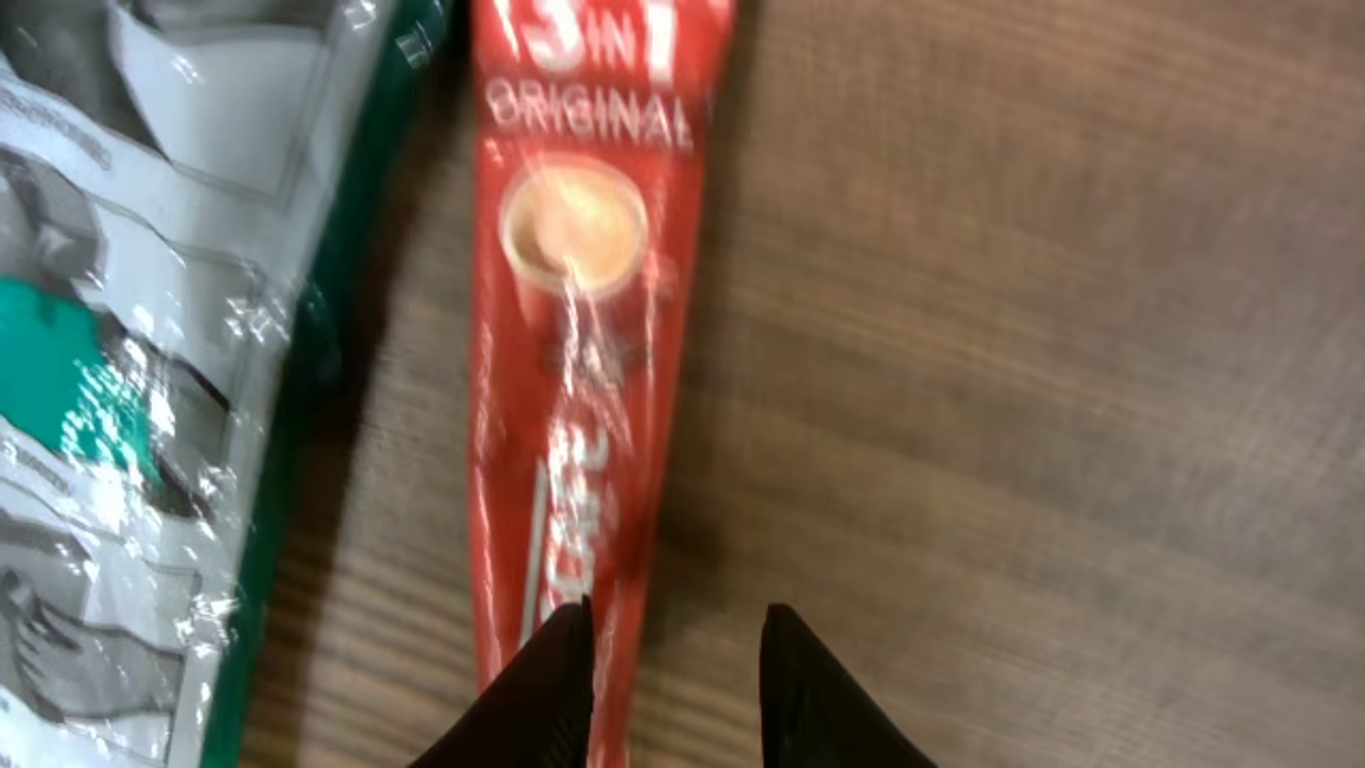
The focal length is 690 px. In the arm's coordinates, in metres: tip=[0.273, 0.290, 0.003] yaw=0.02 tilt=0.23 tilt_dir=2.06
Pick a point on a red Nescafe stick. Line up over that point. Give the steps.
Red Nescafe stick: pixel (600, 67)
Going straight down, the gripper lands at: (684, 584)
Gap right in the picture ≈ -0.011 m
Gap up in the picture ≈ 0.073 m
Picture right, in the arm's axes = (cos(yaw), sin(yaw)) = (cos(0.02), sin(0.02)) = (1.000, 0.020)
Picture up, in the arm's axes = (-sin(yaw), cos(yaw)) = (-0.020, 1.000)
Move = gap right × picture right + gap up × picture up = -0.011 × (1.000, 0.020) + 0.073 × (-0.020, 1.000) = (-0.012, 0.073) m
New position = tip + move = (0.273, 0.290) + (-0.012, 0.073) = (0.261, 0.363) m
Distance to move = √((-0.012)² + 0.073²) = 0.074 m
Lined up before moving (within 0.02 m)? 0.074 ≥ 0.02, so no
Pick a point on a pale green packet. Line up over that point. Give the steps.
Pale green packet: pixel (205, 116)
Going straight down, the gripper lands at: (684, 584)
Gap right in the picture ≈ -0.058 m
Gap up in the picture ≈ 0.067 m
Picture right, in the arm's axes = (cos(yaw), sin(yaw)) = (cos(0.02), sin(0.02)) = (1.000, 0.020)
Picture up, in the arm's axes = (-sin(yaw), cos(yaw)) = (-0.020, 1.000)
Move = gap right × picture right + gap up × picture up = -0.058 × (1.000, 0.020) + 0.067 × (-0.020, 1.000) = (-0.059, 0.066) m
New position = tip + move = (0.273, 0.290) + (-0.059, 0.066) = (0.214, 0.356) m
Distance to move = √((-0.059)² + 0.066²) = 0.089 m
Lined up before moving (within 0.02 m)? 0.089 ≥ 0.02, so no
